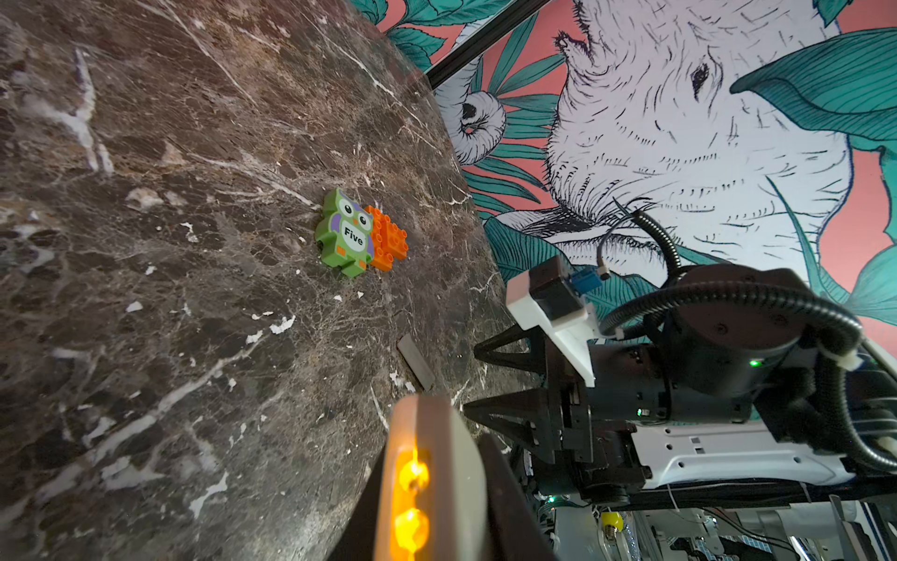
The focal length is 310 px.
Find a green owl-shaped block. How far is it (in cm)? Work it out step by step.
Location: (344, 240)
Endpoints: (321, 220), (373, 249)
Apparent span = √((373 − 321)² + (249 − 220)²) = 60 px
Real span ≈ 5.4 cm
Depth = focal length × real span / apparent span = 310 × 5.4 / 60 = 27.9 cm
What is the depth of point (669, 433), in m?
0.383
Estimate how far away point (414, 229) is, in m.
0.435
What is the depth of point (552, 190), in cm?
71.6
